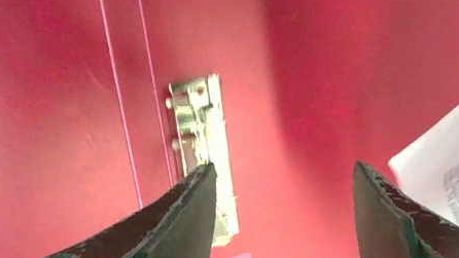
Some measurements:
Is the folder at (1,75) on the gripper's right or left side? I'm going with left.
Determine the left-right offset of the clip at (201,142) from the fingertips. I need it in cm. Just about 5.0 cm to the left.
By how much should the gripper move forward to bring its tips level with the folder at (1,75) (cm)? I'd say 6.9 cm.
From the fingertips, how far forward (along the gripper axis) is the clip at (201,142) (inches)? 2.9 in ahead.
